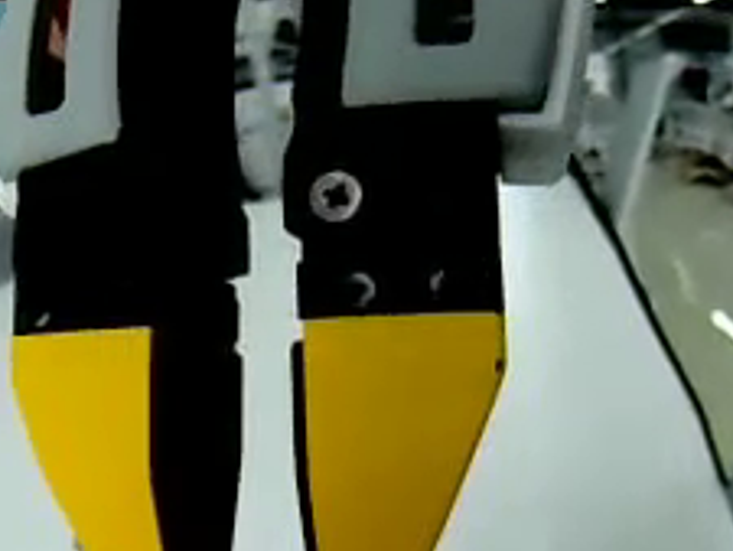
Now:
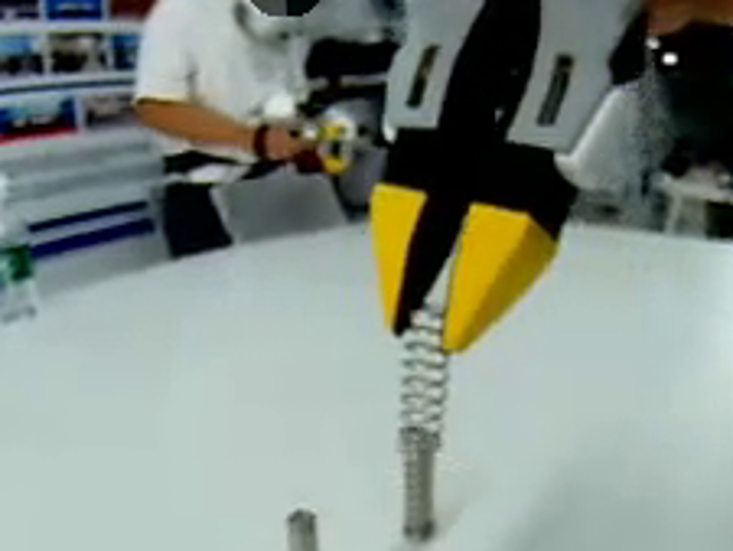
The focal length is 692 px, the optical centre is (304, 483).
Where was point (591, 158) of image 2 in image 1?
moved
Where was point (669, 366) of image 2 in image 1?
hidden
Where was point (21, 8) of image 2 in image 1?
out of view
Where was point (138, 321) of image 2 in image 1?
out of view
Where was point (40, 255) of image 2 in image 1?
out of view
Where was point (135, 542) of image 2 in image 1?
out of view
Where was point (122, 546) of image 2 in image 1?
out of view
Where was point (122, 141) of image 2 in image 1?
out of view
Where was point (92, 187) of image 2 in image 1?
out of view
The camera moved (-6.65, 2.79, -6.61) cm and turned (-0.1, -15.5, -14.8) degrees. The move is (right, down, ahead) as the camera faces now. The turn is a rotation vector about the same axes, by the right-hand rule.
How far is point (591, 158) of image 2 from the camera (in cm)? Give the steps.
In image 1: it moved, so can't triangulate
Depth by eye ≈ 17.1 cm
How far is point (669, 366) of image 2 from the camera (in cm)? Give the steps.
In image 1: hidden, so can't triangulate
Depth by eye ≈ 56.3 cm
